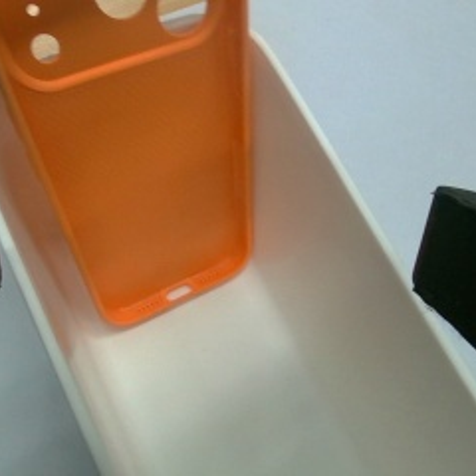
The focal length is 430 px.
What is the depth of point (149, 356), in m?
0.192
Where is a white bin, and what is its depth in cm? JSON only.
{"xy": [342, 328], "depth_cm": 16.1}
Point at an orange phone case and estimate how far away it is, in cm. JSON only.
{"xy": [145, 169], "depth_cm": 15.3}
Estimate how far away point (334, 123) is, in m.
0.244
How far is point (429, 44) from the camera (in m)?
0.271
